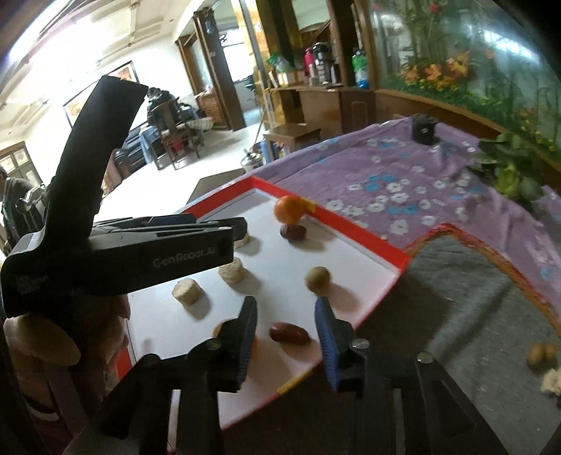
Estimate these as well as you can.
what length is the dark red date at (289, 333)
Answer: 0.031 m
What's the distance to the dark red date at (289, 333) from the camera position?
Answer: 0.153 m
